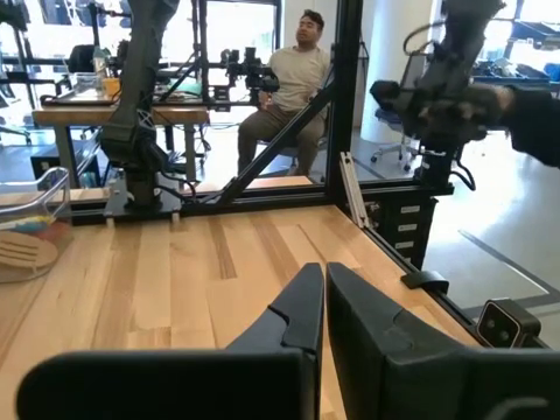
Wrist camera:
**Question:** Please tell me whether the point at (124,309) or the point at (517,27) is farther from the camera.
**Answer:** the point at (517,27)

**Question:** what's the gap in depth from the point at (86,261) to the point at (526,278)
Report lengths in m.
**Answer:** roughly 1.55 metres

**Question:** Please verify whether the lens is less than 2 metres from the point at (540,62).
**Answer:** nope

